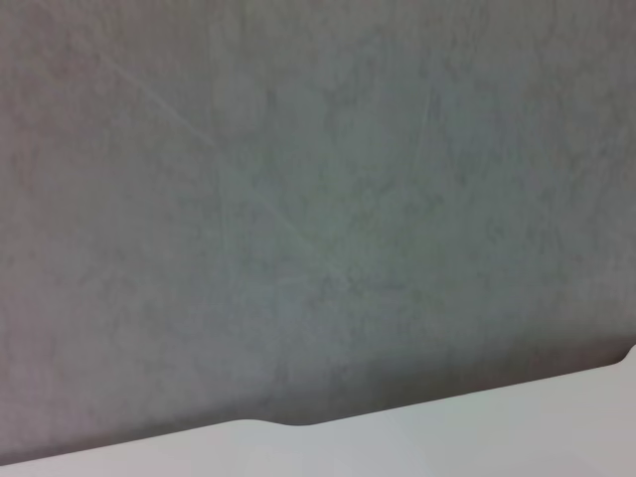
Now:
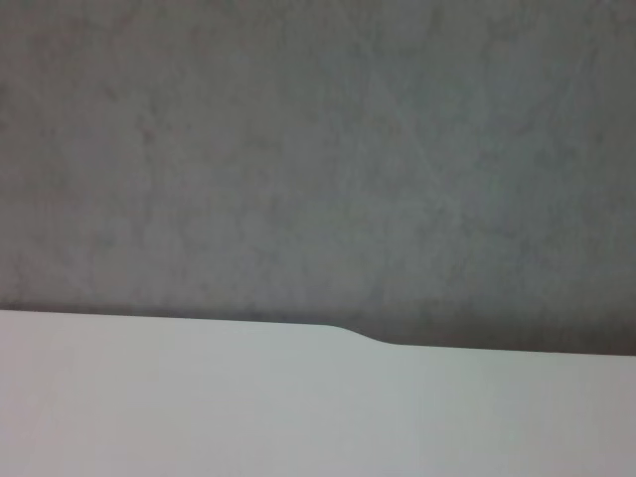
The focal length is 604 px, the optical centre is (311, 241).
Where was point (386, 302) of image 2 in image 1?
[292, 380]
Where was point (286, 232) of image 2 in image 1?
[169, 336]
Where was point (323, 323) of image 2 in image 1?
[232, 416]
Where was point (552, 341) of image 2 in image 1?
[466, 377]
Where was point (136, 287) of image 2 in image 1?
[16, 430]
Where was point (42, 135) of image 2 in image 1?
out of view
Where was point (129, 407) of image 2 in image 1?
out of view
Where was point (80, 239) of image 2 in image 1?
out of view
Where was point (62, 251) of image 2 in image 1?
out of view
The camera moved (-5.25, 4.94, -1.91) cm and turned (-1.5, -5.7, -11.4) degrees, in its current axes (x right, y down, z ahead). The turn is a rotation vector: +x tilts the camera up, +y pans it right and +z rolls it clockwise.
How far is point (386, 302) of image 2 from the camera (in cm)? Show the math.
In image 1: (292, 380)
Lens distortion: small
Corrected for the turn = (292, 380) rotated by (1.5, 5.7, 11.4) degrees = (326, 363)
Parallax in y = 363 - 302 = 61 px
Pixels from centre = 363 - 241 = 122 px
Depth = (focal length * move down - pixels from centre * move ahead) / parallax = (604 * 4.94 - 122 * (-1.91)) / 61 = (2983.76 - (-233.02)) / 61 = 3216.78 / 61 = 52.7 cm
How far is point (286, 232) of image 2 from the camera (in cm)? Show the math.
In image 1: (169, 336)
Lens distortion: small
Corrected for the turn = (169, 336) rotated by (1.5, 5.7, 11.4) degrees = (217, 295)
Parallax in x = 217 - 286 = -69 px
Pixels from centre = 217 - 311 = -94 px
Depth = (focal length * move right - pixels from centre * move ahead) / parallax = (604 * (-5.25) - (-94) * (-1.91)) / (-69) = (-3171 - 179.54) / (-69) = -3350.54 / (-69) = 48.6 cm
